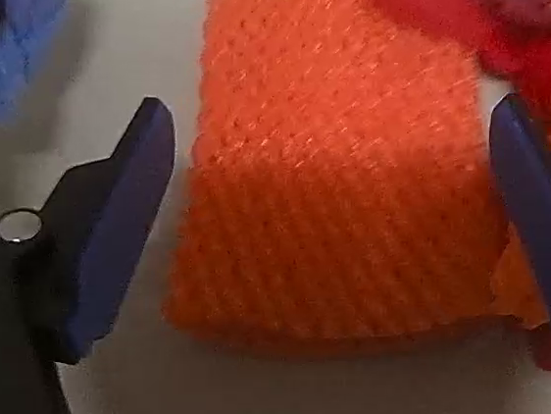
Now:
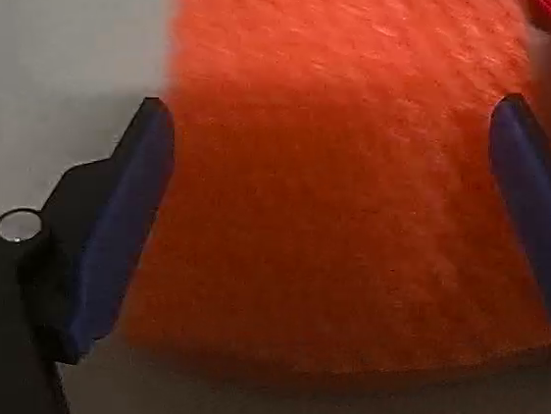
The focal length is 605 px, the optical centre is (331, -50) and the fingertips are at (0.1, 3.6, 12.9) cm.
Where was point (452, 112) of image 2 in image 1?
[416, 147]
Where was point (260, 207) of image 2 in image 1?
[264, 223]
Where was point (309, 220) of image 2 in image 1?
[305, 227]
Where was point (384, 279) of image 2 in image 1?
[361, 268]
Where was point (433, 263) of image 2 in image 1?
[398, 256]
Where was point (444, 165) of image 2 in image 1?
[409, 185]
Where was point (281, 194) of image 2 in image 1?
[280, 214]
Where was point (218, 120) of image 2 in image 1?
[233, 161]
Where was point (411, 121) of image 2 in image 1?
[383, 155]
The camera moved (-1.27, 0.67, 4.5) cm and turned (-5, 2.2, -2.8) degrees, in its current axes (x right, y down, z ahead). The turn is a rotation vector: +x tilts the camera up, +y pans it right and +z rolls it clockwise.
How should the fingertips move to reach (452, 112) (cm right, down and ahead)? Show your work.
In image 1: (416, 147)
Lens distortion: small
Without the rotation = (416, 147) rotated by (5, -2.2, 2.8) degrees = (382, 93)
Shift in x = 382 - 452 = -70 px
Pixels from centre = 382 - 331 = 51 px
Depth = (focal length * move right - pixels from centre * move ahead) / shift = (605 * (-1.27) - 51 * 4.5) / (-70) = (-768.35 - 229.5) / (-70) = -997.85 / (-70) = 14.3 cm
Right of the camera ~ 3.0 cm
Down from the camera ~ 4.0 cm
Offset = (right, down, depth) - fingertips = (3.0, 4.0, 14.3) - (0.1, 3.6, 12.9) = (2.9, 0.4, 1.4) cm
Is that point where the fingertips would close? maybe
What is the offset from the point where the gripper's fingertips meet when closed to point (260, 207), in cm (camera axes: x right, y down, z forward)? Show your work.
In image 1: (264, 223)
Lens distortion: too large to triangulate
Estimated depth ~ 12.4 cm
Right of the camera ~ -1.6 cm
Down from the camera ~ 5.6 cm
Offset = (right, down, depth) - fingertips = (-1.6, 5.6, 12.4) - (0.1, 3.6, 12.9) = (-1.7, 2.0, -0.5) cm
Is that point where the fingertips would close? no
